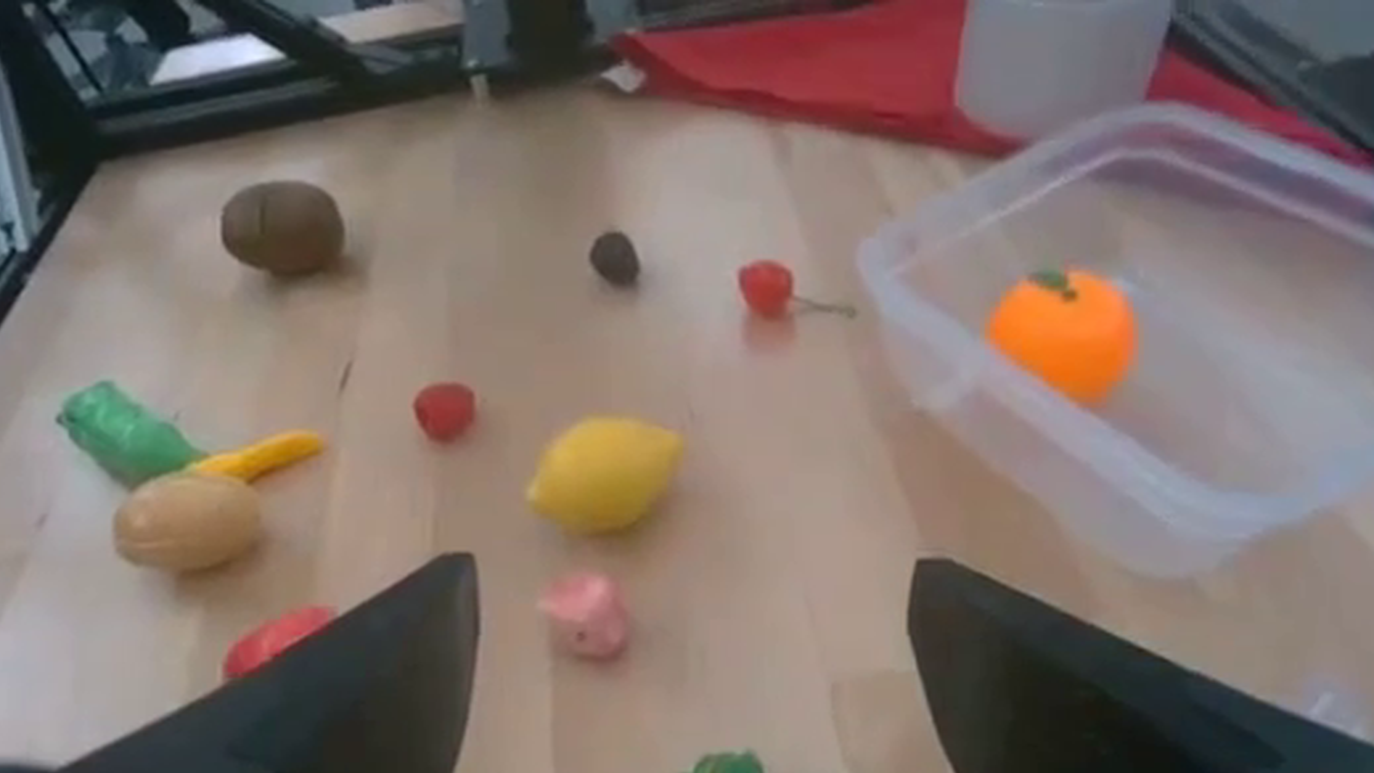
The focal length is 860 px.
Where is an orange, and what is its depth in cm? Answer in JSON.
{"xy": [1062, 326], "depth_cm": 31.1}
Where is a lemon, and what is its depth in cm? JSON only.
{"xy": [610, 461], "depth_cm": 31.7}
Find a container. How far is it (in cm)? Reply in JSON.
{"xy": [1282, 260], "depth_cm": 38.1}
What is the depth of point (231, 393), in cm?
43.6
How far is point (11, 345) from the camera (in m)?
0.495
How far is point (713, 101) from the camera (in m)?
0.543
